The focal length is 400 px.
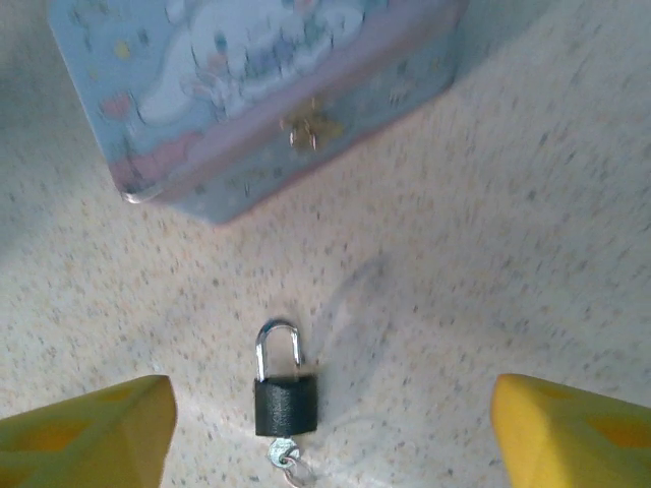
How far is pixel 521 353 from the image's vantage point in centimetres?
19.6

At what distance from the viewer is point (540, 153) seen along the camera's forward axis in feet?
0.684

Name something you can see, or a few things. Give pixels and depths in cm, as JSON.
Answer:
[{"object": "padlock", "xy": [286, 405], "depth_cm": 20.5}, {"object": "key", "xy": [283, 456], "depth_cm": 21.4}]

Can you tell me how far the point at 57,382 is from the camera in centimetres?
25.5

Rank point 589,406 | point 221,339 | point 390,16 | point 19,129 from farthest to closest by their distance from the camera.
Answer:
1. point 19,129
2. point 221,339
3. point 390,16
4. point 589,406

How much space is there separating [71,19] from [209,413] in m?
0.222

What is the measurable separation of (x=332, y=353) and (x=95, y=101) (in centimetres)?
17.3

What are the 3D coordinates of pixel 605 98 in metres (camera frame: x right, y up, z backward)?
(0.145, 0.076, -0.205)

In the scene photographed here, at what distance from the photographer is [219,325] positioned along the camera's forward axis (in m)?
0.234

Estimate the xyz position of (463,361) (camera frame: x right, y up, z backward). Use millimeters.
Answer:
(69, -60, -201)

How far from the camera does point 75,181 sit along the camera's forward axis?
0.910ft

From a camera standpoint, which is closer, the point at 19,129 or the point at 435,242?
the point at 435,242

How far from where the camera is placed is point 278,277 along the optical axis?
0.231 metres

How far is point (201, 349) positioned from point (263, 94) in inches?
5.92

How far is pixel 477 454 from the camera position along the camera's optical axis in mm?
193

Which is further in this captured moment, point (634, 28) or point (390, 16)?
point (634, 28)

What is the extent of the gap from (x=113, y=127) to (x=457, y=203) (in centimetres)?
17.5

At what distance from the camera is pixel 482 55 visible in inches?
8.82
